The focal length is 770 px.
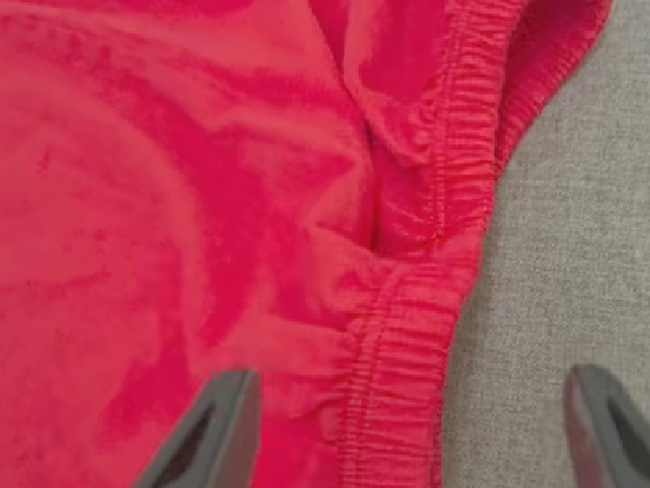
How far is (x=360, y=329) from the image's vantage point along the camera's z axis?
148mm

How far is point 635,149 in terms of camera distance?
19.5 centimetres

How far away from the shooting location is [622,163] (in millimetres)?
194

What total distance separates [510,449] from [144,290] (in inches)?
3.99

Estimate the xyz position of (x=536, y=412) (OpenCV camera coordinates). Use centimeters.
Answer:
(4.8, 3.8, 16.8)

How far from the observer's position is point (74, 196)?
22.7cm

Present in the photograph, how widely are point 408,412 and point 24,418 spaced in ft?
0.35

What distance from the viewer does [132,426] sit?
0.19 m

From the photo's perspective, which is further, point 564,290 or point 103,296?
point 103,296

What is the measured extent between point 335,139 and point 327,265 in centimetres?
4.3

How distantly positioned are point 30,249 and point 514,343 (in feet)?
0.44

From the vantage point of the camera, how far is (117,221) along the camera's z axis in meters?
0.22

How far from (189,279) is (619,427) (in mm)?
124

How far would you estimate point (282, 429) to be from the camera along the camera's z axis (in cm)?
14.5

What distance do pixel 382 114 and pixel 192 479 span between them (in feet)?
0.41

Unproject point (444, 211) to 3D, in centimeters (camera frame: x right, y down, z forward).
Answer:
(2.7, -0.7, 17.6)

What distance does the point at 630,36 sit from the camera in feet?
0.71

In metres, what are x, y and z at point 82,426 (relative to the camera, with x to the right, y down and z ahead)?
(-0.058, 0.044, 0.193)

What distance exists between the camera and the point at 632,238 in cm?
18.2
